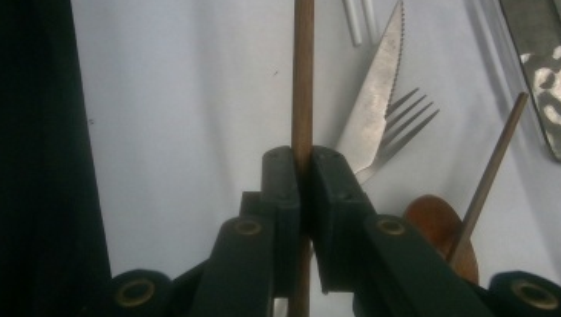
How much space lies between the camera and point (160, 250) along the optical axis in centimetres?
16.6

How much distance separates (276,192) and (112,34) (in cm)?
15.5

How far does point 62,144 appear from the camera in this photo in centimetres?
17.6

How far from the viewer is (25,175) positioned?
0.592 ft

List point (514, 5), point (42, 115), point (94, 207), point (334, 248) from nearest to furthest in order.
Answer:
point (334, 248)
point (94, 207)
point (42, 115)
point (514, 5)

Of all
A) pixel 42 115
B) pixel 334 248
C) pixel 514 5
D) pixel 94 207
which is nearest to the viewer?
pixel 334 248

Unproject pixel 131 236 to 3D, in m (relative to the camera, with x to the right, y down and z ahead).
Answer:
(-0.075, 0.039, 0.165)

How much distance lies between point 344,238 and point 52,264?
0.173 meters

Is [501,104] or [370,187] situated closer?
[370,187]

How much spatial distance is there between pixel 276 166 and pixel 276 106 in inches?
4.07

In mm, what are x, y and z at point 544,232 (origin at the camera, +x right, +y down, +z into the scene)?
(157, 44, 203)

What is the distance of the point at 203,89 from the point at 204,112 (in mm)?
13

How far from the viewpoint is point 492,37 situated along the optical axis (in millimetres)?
216

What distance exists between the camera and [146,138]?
0.566 ft

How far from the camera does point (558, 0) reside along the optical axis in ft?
0.600

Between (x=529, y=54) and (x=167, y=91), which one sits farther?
(x=529, y=54)

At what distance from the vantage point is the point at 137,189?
0.552 feet

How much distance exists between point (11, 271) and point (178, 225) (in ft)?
0.331

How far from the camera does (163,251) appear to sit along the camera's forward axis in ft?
0.546

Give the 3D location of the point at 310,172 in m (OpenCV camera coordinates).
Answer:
(0.008, 0.004, 0.091)

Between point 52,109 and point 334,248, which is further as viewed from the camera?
point 52,109

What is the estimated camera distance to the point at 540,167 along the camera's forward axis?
20.9 cm

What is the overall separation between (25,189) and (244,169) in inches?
4.83
